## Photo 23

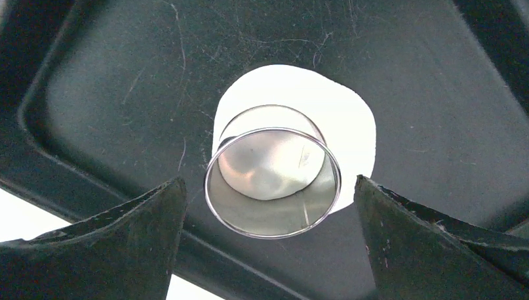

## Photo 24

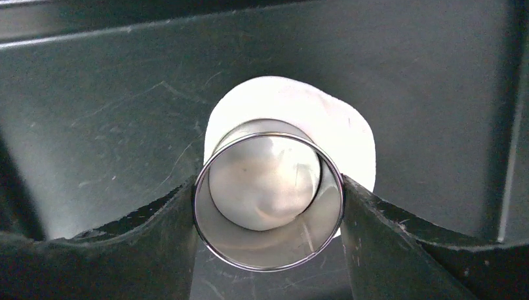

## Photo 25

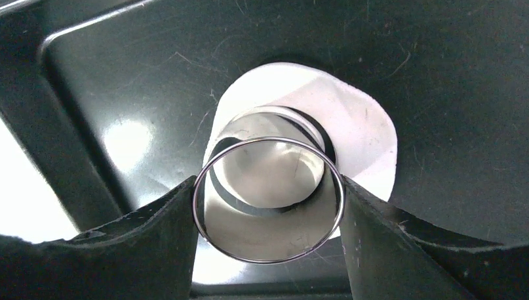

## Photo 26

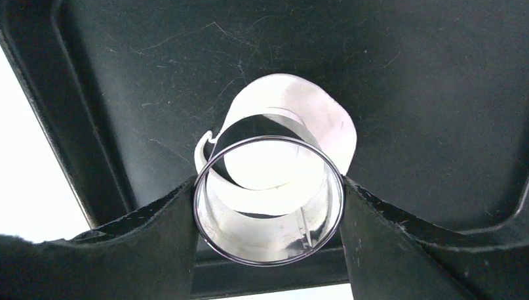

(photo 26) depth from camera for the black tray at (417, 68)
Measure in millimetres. Roughly 177 mm
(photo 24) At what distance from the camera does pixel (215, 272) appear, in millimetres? Roughly 178 mm
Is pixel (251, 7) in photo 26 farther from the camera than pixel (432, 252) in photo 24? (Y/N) Y
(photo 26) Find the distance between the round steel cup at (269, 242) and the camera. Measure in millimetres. Roughly 142 mm
